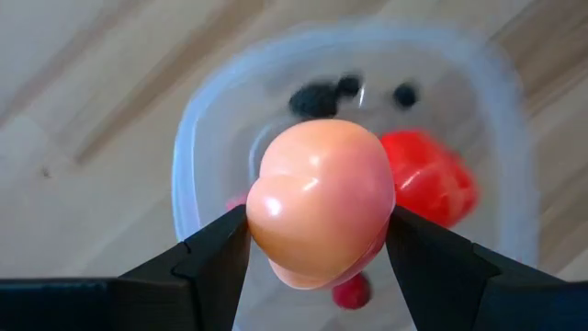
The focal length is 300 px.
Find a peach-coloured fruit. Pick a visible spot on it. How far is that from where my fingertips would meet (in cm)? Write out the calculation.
Where the fingertips would meet: pixel (324, 220), depth: about 11.0 cm
Peach-coloured fruit: pixel (320, 202), depth: about 8.3 cm
Forward = object depth - fingertip depth = 8.3 - 11.0 = -2.7 cm
Right of the fingertips: about -0.3 cm
Down from the fingertips: about -0.9 cm
Distance = sqrt(forward^2 + right^2 + down^2) = sqrt((-2.7)^2 + (-0.3)^2 + (-0.9)^2) = 2.9 cm
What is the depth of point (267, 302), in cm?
19.3
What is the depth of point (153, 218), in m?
0.181
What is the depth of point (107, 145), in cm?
17.5
